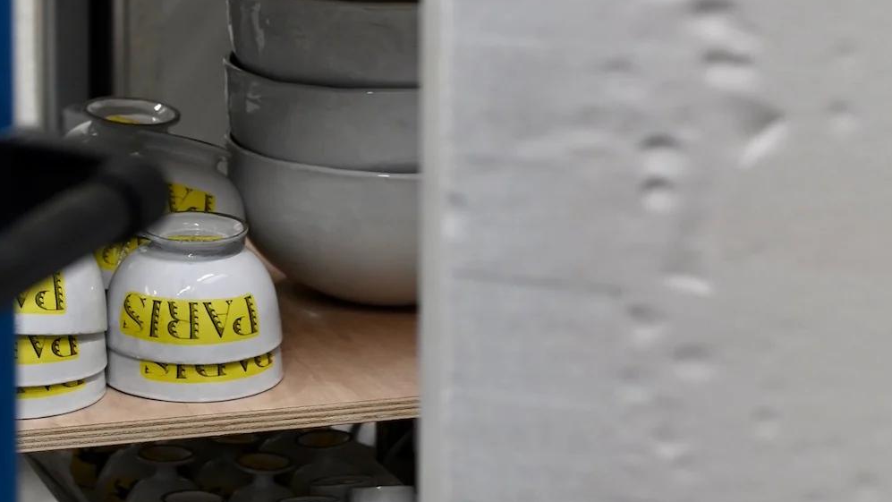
The picture puts the grey bowl seen at (335, 225) at a depth of 8.3 feet.
